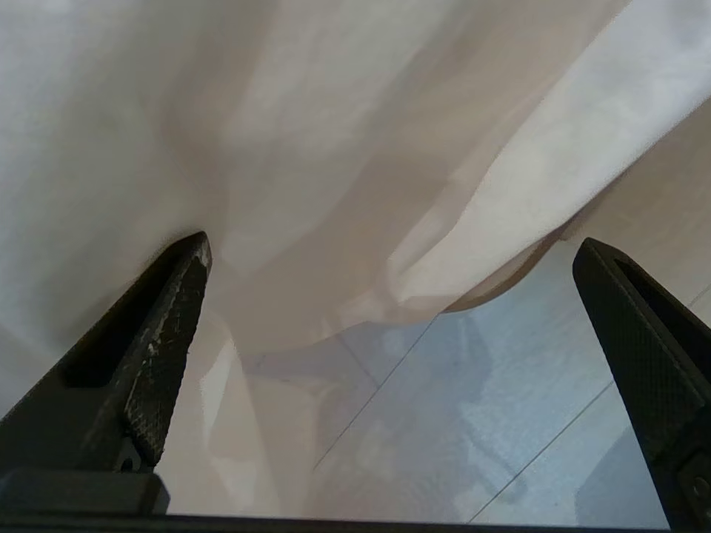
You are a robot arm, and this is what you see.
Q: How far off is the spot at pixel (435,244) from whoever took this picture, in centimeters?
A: about 24.1 cm
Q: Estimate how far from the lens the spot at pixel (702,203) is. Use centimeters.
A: about 45.4 cm
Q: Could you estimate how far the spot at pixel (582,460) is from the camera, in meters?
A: about 0.503 m
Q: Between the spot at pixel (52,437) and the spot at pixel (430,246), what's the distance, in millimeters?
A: about 195 mm
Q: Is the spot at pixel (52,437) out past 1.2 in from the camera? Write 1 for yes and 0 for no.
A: 1
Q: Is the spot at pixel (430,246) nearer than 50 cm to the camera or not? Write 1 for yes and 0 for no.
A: 1
